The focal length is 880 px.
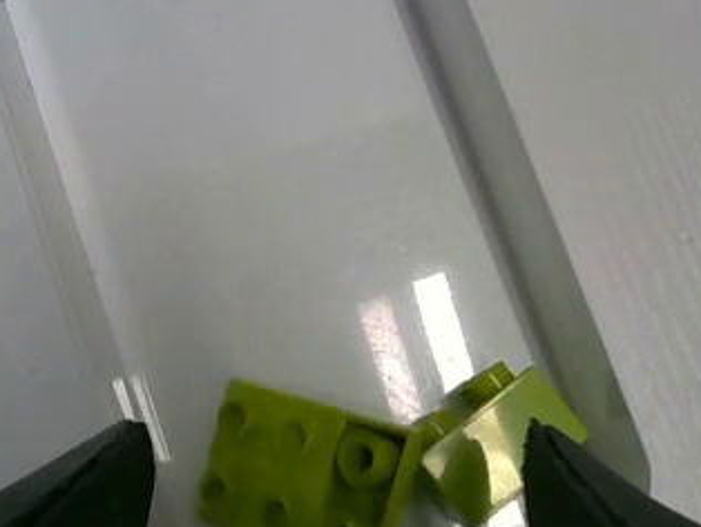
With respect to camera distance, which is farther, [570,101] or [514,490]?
[570,101]

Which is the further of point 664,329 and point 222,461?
point 664,329

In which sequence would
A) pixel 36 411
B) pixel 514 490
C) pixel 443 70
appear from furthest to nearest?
1. pixel 443 70
2. pixel 36 411
3. pixel 514 490

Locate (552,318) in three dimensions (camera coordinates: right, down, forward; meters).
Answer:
(0.050, 0.014, 0.214)

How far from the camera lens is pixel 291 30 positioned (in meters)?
0.229

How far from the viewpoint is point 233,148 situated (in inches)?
8.71

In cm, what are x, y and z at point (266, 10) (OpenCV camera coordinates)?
(-2.1, -6.4, 23.0)

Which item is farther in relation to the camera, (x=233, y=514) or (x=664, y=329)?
(x=664, y=329)

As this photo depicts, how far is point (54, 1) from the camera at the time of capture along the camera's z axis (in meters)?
0.228

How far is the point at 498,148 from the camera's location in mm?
223

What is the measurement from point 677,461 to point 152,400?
0.129 metres

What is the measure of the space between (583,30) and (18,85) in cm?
14.4

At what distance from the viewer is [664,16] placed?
235 millimetres

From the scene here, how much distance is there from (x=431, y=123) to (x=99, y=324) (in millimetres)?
96

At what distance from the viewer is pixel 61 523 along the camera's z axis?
106 millimetres

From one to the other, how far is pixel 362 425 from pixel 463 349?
0.038m

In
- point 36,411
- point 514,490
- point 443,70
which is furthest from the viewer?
point 443,70

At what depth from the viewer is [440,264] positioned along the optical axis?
0.710 ft

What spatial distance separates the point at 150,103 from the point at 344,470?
0.104 m

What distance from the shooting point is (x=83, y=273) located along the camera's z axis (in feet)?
0.698

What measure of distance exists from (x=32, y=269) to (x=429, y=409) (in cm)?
10.2

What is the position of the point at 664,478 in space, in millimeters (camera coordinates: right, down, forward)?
(77, 53, 208)

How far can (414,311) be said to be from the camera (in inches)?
8.41
